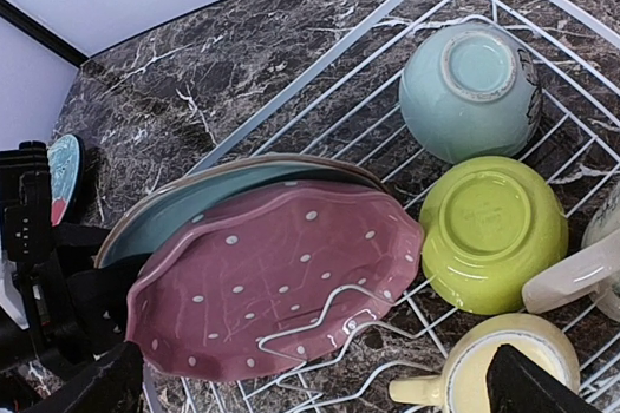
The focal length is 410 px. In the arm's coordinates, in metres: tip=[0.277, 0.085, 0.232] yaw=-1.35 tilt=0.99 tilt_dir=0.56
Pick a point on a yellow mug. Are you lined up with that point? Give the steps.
Yellow mug: at (458, 392)
Where the gripper would land if lowered straight down: (454, 353)
Gap right in the image ≈ 0.021 m
Gap up in the image ≈ -0.016 m
Image right, in the arm's axes = (cos(yaw), sin(yaw)) = (cos(-1.35), sin(-1.35)) = (0.219, -0.976)
Image up, in the arm's axes = (-sin(yaw), cos(yaw)) = (0.976, 0.219)
Move = gap right × image right + gap up × image up = 0.021 × (0.219, -0.976) + (-0.016) × (0.976, 0.219) = (-0.011, -0.024) m
Target = tip + move = (0.277, 0.085) + (-0.011, -0.024) = (0.266, 0.061) m
Distance to move = √((-0.011)² + (-0.024)²) = 0.026 m
Lined up (within 0.02 m)? 0.026 ≥ 0.02, so no
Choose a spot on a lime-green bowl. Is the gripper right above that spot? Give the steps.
Lime-green bowl: at (493, 217)
Where the gripper would land if lowered straight down: (454, 353)
Gap right in the image ≈ 0.043 m
Gap up in the image ≈ 0.079 m
Image right, in the arm's axes = (cos(yaw), sin(yaw)) = (cos(-1.35), sin(-1.35)) = (0.219, -0.976)
Image up, in the arm's axes = (-sin(yaw), cos(yaw)) = (0.976, 0.219)
Move = gap right × image right + gap up × image up = 0.043 × (0.219, -0.976) + 0.079 × (0.976, 0.219) = (0.087, -0.025) m
Target = tip + move = (0.277, 0.085) + (0.087, -0.025) = (0.364, 0.060) m
Distance to move = √(0.087² + (-0.025)²) = 0.091 m
Lined up (within 0.02 m)? 0.091 ≥ 0.02, so no
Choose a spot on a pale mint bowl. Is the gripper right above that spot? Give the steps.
Pale mint bowl: at (469, 85)
Where the gripper would land if lowered straight down: (454, 353)
Gap right in the image ≈ 0.046 m
Gap up in the image ≈ 0.166 m
Image right, in the arm's axes = (cos(yaw), sin(yaw)) = (cos(-1.35), sin(-1.35)) = (0.219, -0.976)
Image up, in the arm's axes = (-sin(yaw), cos(yaw)) = (0.976, 0.219)
Move = gap right × image right + gap up × image up = 0.046 × (0.219, -0.976) + 0.166 × (0.976, 0.219) = (0.172, -0.009) m
Target = tip + move = (0.277, 0.085) + (0.172, -0.009) = (0.449, 0.076) m
Distance to move = √(0.172² + (-0.009)²) = 0.172 m
Lined up (within 0.02 m)? 0.172 ≥ 0.02, so no
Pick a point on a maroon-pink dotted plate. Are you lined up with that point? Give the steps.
Maroon-pink dotted plate: at (248, 273)
Where the gripper would land if lowered straight down: (454, 353)
Gap right in the image ≈ -0.084 m
Gap up in the image ≈ 0.050 m
Image right, in the arm's axes = (cos(yaw), sin(yaw)) = (cos(-1.35), sin(-1.35)) = (0.219, -0.976)
Image up, in the arm's axes = (-sin(yaw), cos(yaw)) = (0.976, 0.219)
Move = gap right × image right + gap up × image up = -0.084 × (0.219, -0.976) + 0.050 × (0.976, 0.219) = (0.030, 0.093) m
Target = tip + move = (0.277, 0.085) + (0.030, 0.093) = (0.307, 0.178) m
Distance to move = √(0.030² + 0.093²) = 0.098 m
Lined up (within 0.02 m)? 0.098 ≥ 0.02, so no
